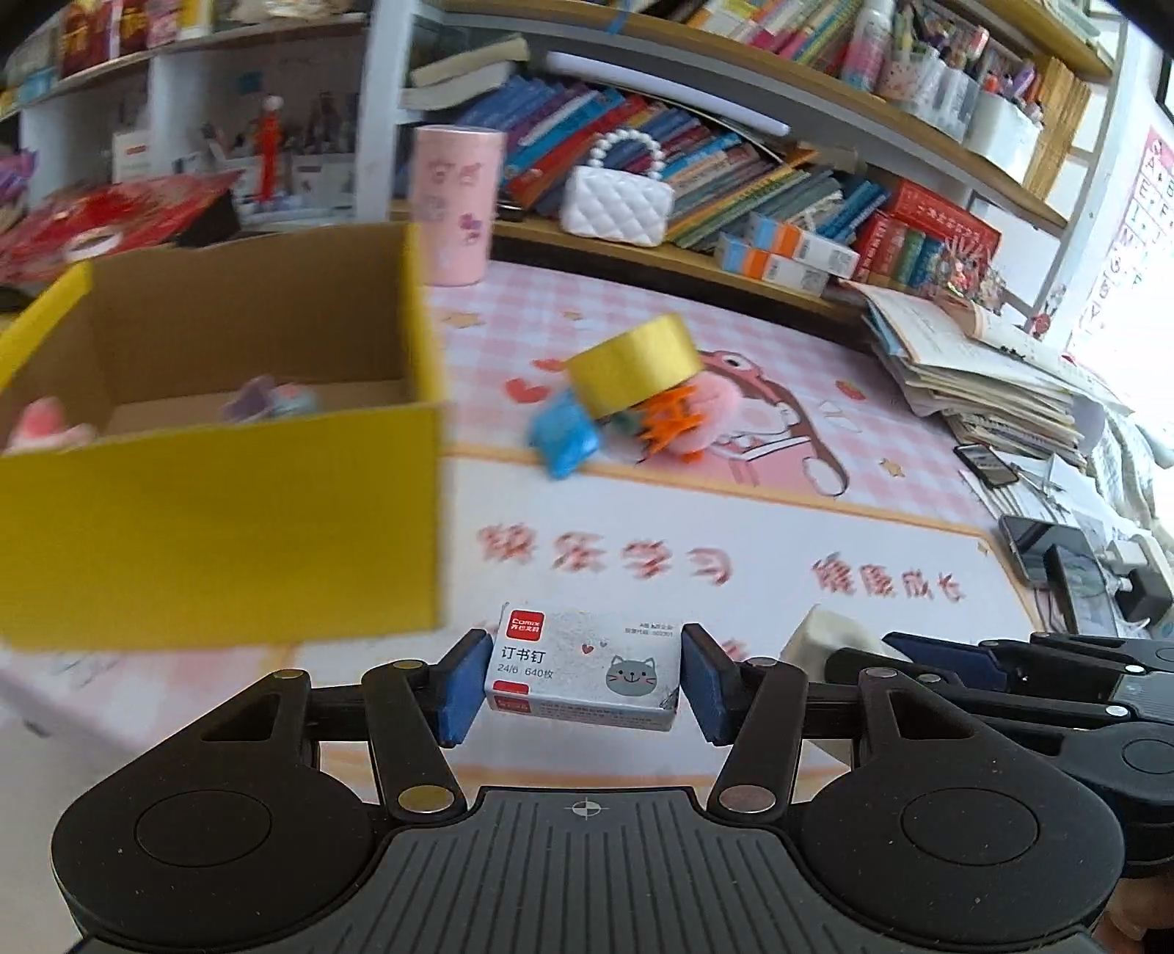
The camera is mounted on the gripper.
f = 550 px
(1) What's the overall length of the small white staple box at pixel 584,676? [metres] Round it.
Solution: Approx. 0.05 m
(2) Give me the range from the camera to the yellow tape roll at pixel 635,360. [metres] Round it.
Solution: Approx. 0.32 m
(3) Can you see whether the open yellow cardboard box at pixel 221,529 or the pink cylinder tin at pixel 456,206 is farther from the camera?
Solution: The pink cylinder tin
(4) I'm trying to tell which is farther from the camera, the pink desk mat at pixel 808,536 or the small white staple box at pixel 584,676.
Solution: The pink desk mat
